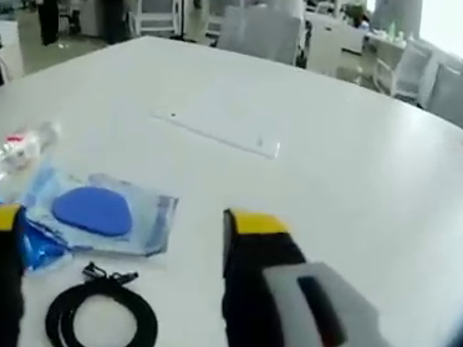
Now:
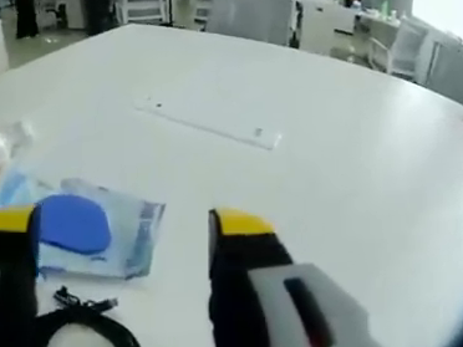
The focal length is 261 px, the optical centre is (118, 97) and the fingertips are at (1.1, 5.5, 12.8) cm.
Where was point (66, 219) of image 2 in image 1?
[92, 207]
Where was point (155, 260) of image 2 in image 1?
[171, 243]
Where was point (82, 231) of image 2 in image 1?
[107, 217]
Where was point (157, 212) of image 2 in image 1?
[171, 203]
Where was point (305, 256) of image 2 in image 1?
[315, 255]
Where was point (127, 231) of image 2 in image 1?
[146, 218]
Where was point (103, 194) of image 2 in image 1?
[126, 187]
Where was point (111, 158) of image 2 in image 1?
[131, 158]
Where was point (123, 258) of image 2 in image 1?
[143, 239]
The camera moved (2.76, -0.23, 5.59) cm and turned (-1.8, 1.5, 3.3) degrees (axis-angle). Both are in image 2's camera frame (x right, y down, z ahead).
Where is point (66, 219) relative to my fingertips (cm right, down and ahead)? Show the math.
Match in image 1: (92, 207)
Lens distortion: too large to triangulate
Depth ≈ 27.4 cm
Right of the camera ≈ -6.1 cm
Down from the camera ≈ 14.2 cm
From the fingertips = (right, down, depth) − fingertips = (-6.1, 14.2, 27.4) − (1.1, 5.5, 12.8) = (-7.2, 8.7, 14.6) cm
Would closing now pinch that exact spot? no
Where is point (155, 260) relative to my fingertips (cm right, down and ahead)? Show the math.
Match in image 1: (171, 243)
Lens distortion: too large to triangulate
Depth ≈ 23.3 cm
Right of the camera ≈ 3.8 cm
Down from the camera ≈ 17.1 cm
From the fingertips = (right, down, depth) − fingertips = (3.8, 17.1, 23.3) − (1.1, 5.5, 12.8) = (2.7, 11.6, 10.5) cm
Would closing now pinch that exact spot? no
